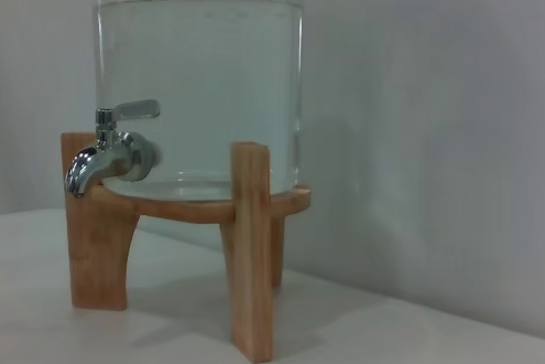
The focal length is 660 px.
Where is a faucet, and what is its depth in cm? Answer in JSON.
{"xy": [110, 149], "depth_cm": 43.4}
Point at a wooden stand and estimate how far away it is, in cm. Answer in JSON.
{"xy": [250, 249], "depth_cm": 42.7}
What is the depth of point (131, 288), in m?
0.604
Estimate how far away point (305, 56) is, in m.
0.607
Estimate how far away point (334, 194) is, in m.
0.609
